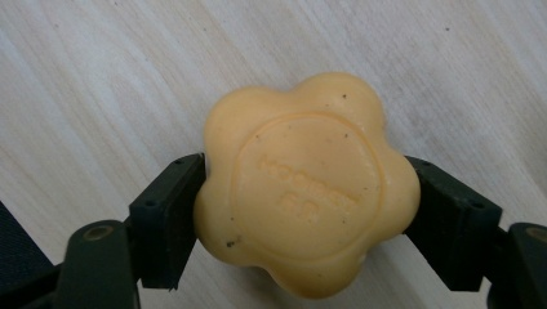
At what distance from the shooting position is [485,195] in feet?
0.354

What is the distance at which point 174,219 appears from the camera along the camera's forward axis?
0.068 metres

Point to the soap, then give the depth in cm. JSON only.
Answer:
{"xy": [306, 187], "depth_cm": 6.5}

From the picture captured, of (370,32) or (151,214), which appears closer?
(151,214)

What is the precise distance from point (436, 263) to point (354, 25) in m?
0.083

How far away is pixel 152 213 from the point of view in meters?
0.063

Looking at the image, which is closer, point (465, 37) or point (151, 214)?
point (151, 214)

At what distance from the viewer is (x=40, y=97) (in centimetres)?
10.6

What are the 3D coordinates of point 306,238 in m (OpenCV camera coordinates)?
(0.008, 0.020, 0.066)

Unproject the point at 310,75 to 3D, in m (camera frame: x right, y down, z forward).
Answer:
(0.014, -0.030, 0.105)

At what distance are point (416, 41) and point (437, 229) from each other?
0.070 m

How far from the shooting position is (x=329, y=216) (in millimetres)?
65

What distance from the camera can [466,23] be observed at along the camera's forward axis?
10.3cm

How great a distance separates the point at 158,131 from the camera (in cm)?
10.7

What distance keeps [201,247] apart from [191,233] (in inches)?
1.38

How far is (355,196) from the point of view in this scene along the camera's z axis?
0.065 meters

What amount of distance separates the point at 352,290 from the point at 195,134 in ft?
0.285
